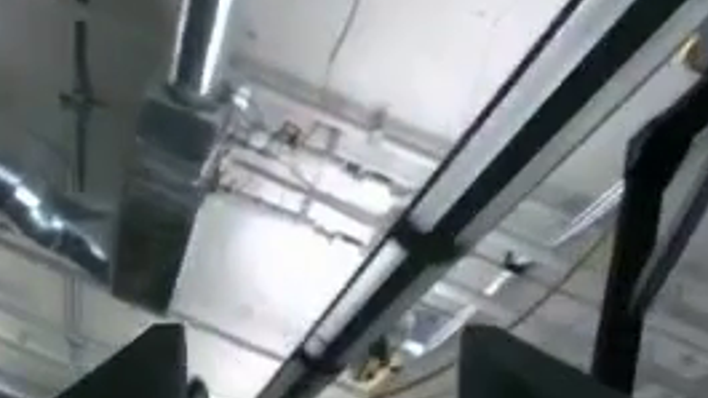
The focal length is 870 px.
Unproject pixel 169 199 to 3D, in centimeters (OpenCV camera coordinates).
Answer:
(-38.8, 0.0, 178.0)

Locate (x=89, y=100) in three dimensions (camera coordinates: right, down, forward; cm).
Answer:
(-58.6, -21.8, 186.0)

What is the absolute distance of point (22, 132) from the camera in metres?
2.045

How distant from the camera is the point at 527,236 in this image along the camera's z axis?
66.77 inches

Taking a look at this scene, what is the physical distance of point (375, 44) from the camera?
4.729 ft

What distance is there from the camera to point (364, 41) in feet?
4.754

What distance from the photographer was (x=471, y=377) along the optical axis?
103mm

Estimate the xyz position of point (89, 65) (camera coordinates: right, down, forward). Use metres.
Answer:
(-0.552, -0.278, 1.753)

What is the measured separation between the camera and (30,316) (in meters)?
2.927

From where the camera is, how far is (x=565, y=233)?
64.93 inches

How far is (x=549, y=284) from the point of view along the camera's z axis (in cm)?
178.2

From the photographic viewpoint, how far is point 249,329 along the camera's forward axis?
246.2 cm
